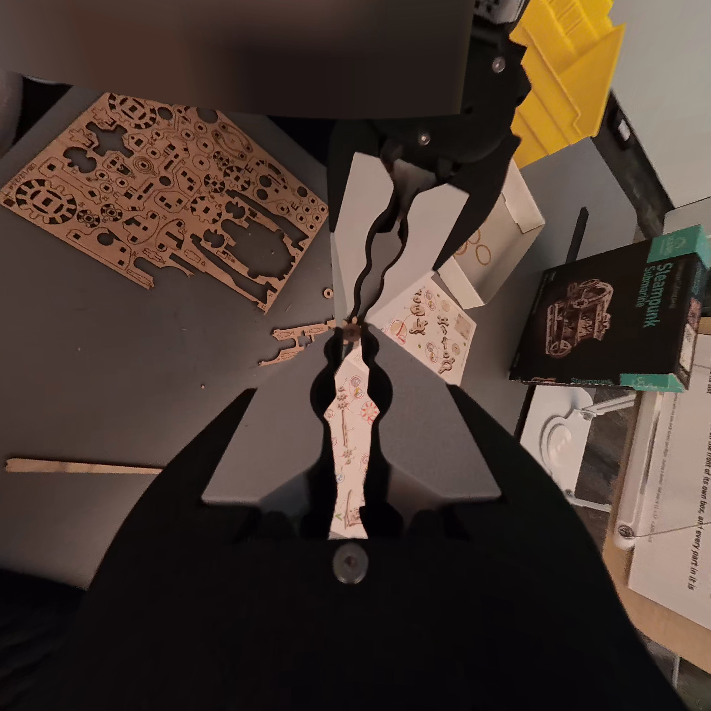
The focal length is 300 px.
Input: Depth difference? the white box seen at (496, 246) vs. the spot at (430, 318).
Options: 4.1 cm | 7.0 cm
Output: 7.0 cm
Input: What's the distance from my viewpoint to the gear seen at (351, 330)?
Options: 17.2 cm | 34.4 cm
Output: 17.2 cm
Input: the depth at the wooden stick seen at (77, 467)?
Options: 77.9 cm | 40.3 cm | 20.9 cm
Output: 20.9 cm
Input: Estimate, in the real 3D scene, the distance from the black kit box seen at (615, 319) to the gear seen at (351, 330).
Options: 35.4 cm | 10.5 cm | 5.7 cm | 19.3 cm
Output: 35.4 cm
